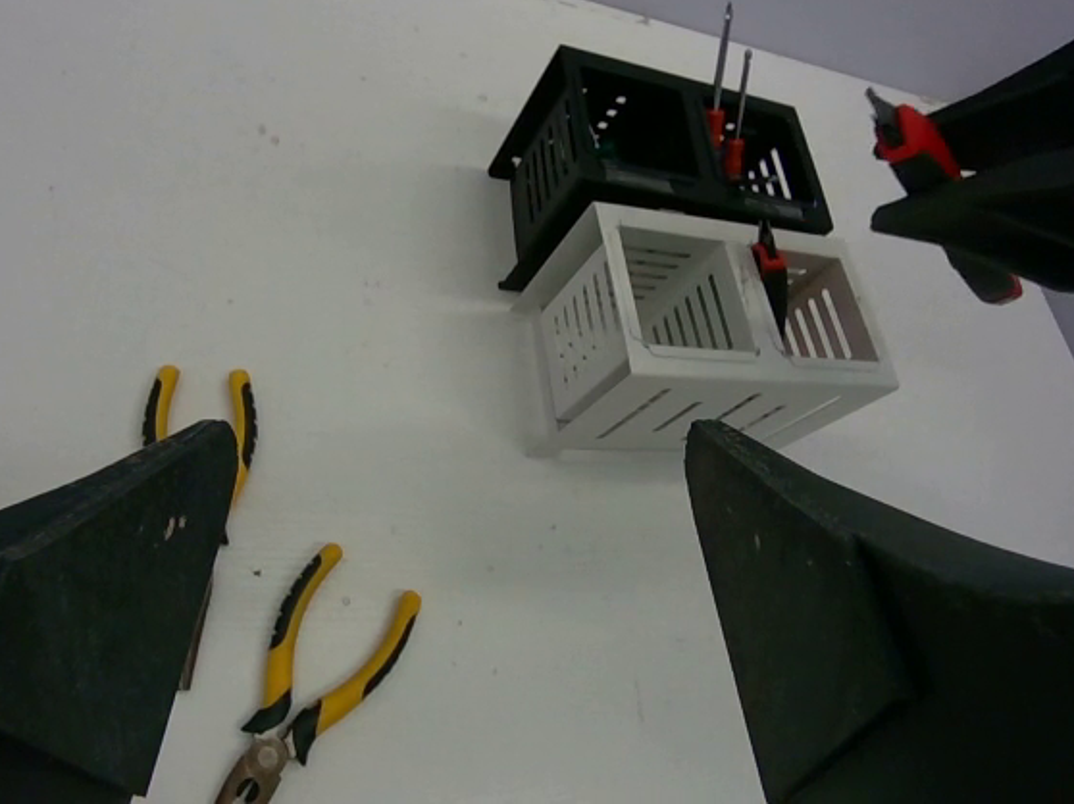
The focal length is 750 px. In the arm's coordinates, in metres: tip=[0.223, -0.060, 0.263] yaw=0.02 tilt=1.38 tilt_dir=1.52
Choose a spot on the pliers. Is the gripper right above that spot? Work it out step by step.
Pliers: at (266, 726)
Going straight down, the gripper lands at: (292, 617)
Gap right in the image ≈ -0.006 m
Gap up in the image ≈ -0.049 m
Image right, in the arm's axes = (cos(yaw), sin(yaw)) = (cos(0.02), sin(0.02)) = (1.000, 0.020)
Image up, in the arm's axes = (-sin(yaw), cos(yaw)) = (-0.020, 1.000)
Move = gap right × image right + gap up × image up = -0.006 × (1.000, 0.020) + (-0.049) × (-0.020, 1.000) = (-0.005, -0.049) m
Target = tip + move = (0.223, -0.060) + (-0.005, -0.049) = (0.218, -0.109) m
Length of the move = √((-0.005)² + (-0.049)²) = 0.049 m
Lined up (within 0.02 m)? 0.049 ≥ 0.02, so no
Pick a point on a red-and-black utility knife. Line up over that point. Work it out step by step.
Red-and-black utility knife: at (913, 145)
Going straight down, the gripper lands at: (292, 617)
Gap right in the image ≈ 0.188 m
Gap up in the image ≈ 0.150 m
Image right, in the arm's axes = (cos(yaw), sin(yaw)) = (cos(0.02), sin(0.02)) = (1.000, 0.020)
Image up, in the arm's axes = (-sin(yaw), cos(yaw)) = (-0.020, 1.000)
Move = gap right × image right + gap up × image up = 0.188 × (1.000, 0.020) + 0.150 × (-0.020, 1.000) = (0.185, 0.154) m
Target = tip + move = (0.223, -0.060) + (0.185, 0.154) = (0.408, 0.094) m
Length of the move = √(0.185² + 0.154²) = 0.241 m
Lined up already (within 0.02 m)? 0.241 ≥ 0.02, so no
